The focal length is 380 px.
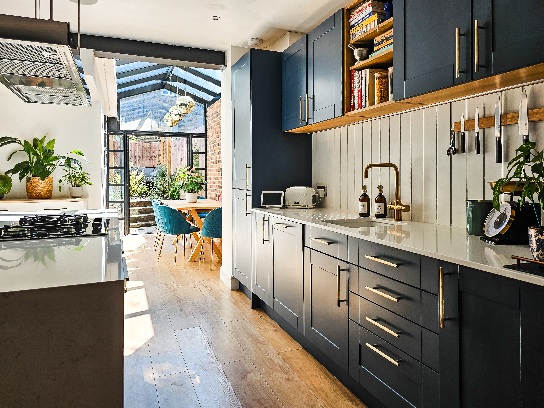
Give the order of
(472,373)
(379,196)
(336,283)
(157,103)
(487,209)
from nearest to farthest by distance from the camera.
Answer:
(472,373), (487,209), (336,283), (379,196), (157,103)

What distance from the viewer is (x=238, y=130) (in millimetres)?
3615

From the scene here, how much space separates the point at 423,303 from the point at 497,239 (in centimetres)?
39

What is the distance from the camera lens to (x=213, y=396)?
197cm

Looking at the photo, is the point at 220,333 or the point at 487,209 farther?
the point at 220,333

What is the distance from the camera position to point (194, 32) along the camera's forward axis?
3.40m

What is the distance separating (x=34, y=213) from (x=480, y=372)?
303 cm

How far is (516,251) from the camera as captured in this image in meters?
1.37

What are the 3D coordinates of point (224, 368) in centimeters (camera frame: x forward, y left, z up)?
(226, 28, -98)

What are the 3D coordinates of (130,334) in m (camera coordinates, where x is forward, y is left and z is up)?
(2.75, 1.02, -0.95)

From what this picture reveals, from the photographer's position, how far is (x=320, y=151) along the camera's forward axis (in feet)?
11.1

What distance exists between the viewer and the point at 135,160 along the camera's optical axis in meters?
8.02

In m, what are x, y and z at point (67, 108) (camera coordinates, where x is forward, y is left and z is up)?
(4.98, 2.68, 1.26)

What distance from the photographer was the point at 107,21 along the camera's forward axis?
124 inches

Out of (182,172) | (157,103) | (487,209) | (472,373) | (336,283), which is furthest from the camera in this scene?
(157,103)

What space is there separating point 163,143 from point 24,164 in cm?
388

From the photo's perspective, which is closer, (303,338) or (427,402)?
(427,402)

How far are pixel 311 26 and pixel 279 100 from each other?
26.1 inches

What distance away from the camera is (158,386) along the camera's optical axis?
206cm

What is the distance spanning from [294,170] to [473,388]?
245 centimetres

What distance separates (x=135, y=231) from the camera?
25.2 feet

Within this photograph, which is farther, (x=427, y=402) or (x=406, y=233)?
(x=406, y=233)

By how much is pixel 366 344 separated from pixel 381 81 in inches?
59.0
